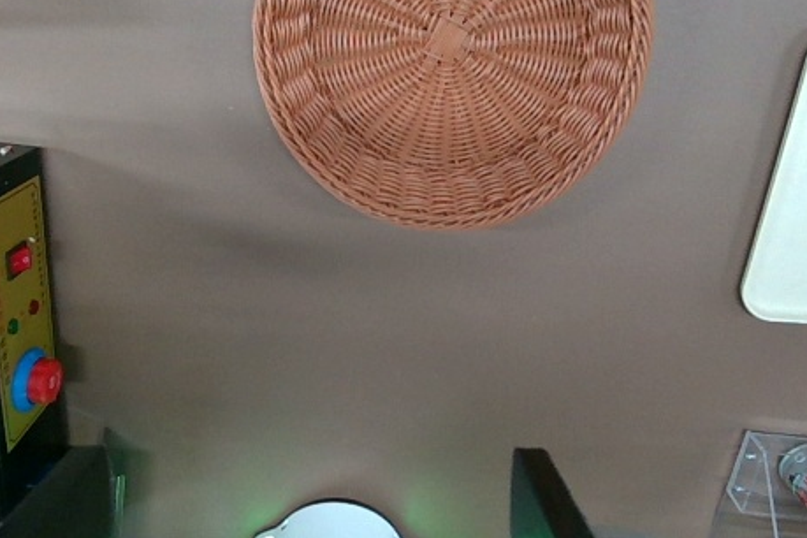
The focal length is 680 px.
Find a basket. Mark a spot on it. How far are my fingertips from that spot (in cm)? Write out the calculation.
Where the fingertips would meet: pixel (316, 458), depth ~ 16.3 cm
Basket: pixel (454, 14), depth ~ 53.5 cm
Ahead = object depth - fingertip depth = 53.5 - 16.3 = 37.2 cm
Right of the fingertips ~ 8.1 cm
Down from the fingertips ~ -22.9 cm
Distance = sqrt(ahead**2 + right**2 + down**2) = sqrt(37.2**2 + 8.1**2 + (-22.9)**2) = 44.4 cm
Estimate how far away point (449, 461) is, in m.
0.714
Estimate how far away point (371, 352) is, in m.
0.670
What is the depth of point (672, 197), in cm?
59.6
